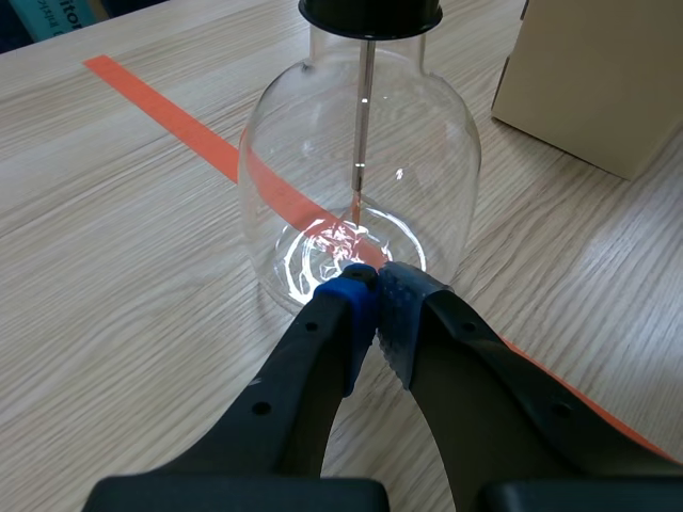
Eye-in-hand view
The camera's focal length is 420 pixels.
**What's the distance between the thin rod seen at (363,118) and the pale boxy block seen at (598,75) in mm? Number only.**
177

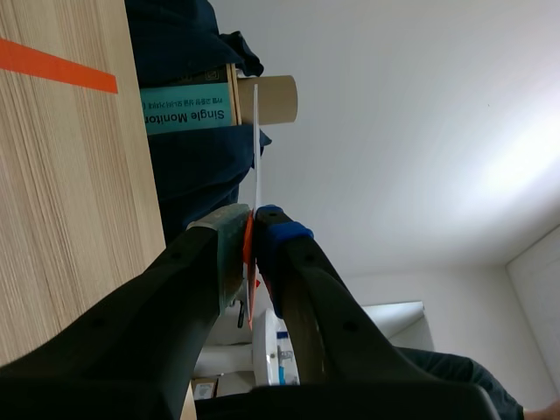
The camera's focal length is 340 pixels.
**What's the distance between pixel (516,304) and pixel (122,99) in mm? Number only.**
2786

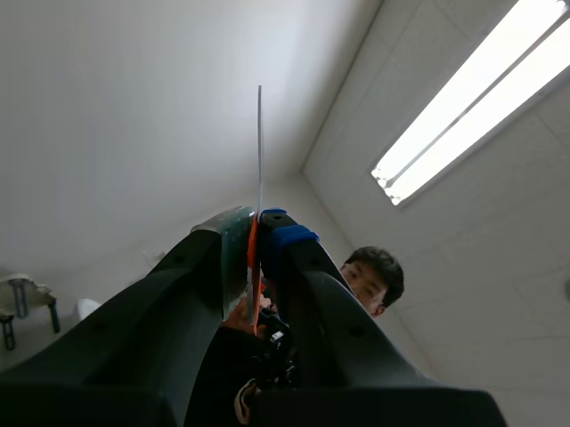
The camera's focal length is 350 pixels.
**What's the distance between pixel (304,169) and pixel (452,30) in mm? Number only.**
1600

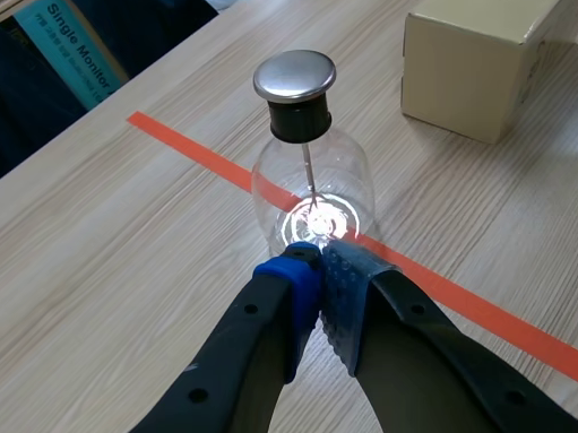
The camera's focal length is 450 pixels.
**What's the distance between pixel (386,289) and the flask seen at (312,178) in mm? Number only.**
213

